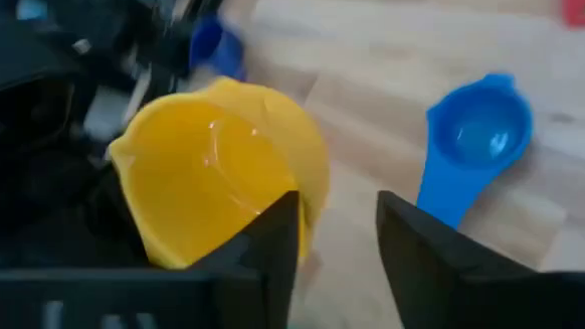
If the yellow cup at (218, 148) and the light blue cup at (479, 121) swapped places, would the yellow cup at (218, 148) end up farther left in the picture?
no

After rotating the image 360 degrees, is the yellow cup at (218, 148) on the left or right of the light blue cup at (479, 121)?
left

